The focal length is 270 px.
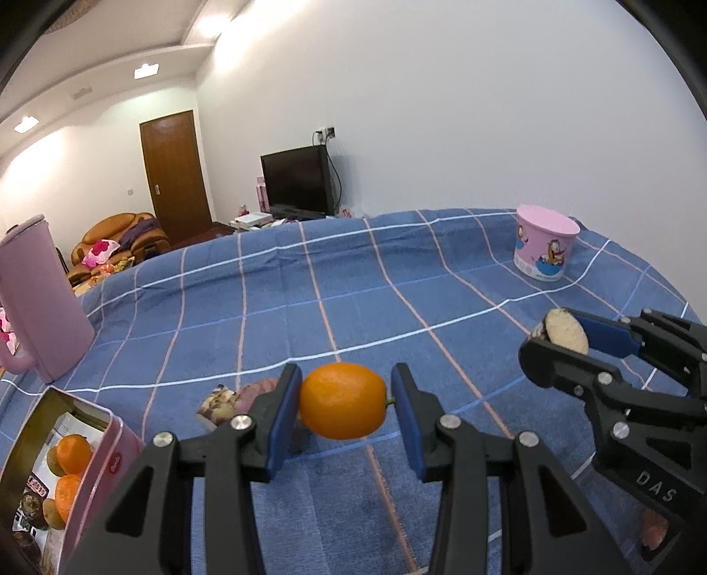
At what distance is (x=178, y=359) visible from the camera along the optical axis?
236mm

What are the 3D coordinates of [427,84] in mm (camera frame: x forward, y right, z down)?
(858, 361, -957)

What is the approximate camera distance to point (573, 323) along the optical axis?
0.11 m

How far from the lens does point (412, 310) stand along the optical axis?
0.916 ft

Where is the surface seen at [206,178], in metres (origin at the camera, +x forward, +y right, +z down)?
(3.548, -2.209, -1.972)

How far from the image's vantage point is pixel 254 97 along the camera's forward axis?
1.83m

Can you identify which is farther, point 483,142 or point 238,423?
point 483,142

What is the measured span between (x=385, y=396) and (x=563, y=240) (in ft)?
1.09

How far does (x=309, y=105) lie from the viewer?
144.3cm

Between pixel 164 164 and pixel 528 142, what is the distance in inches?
170.62

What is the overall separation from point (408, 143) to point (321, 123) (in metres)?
0.69

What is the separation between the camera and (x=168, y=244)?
103.00 inches

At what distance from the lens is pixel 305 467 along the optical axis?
144 mm

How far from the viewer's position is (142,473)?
0.159 ft

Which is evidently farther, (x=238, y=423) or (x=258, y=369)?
(x=258, y=369)

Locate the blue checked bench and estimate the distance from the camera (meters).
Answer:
[398, 283], 0.326 meters

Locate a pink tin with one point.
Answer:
(111,451)

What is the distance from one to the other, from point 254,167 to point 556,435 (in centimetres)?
281.2

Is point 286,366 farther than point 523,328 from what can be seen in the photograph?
No
